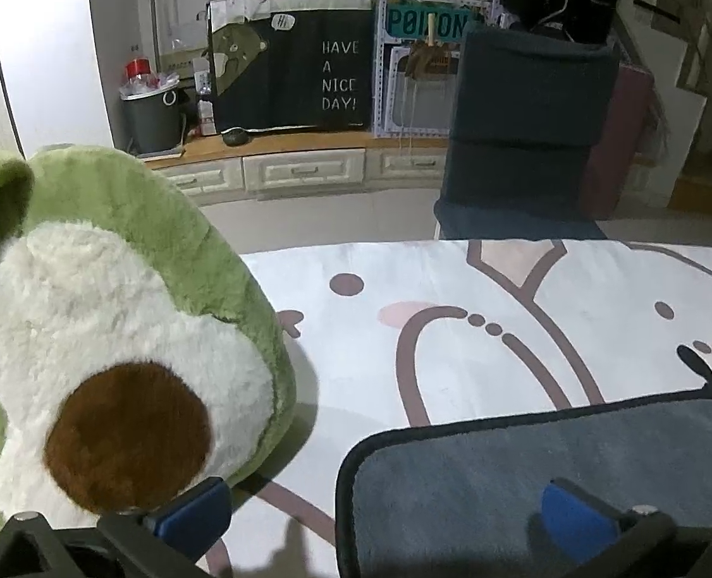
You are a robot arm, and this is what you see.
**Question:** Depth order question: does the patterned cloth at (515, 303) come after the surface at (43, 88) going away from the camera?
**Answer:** No.

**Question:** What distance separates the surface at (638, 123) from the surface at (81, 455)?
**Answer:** 2058 millimetres.

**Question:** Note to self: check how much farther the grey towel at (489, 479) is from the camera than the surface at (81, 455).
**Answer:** 65 millimetres.

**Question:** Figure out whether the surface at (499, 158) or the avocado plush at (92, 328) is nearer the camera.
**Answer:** The avocado plush at (92, 328).

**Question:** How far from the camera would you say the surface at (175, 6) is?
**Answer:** 1740 millimetres.

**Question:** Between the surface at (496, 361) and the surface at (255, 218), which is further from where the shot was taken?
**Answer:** The surface at (255, 218).

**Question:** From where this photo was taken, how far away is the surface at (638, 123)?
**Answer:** 1604 millimetres.

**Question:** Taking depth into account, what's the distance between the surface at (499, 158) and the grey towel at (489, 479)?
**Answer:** 919 millimetres.

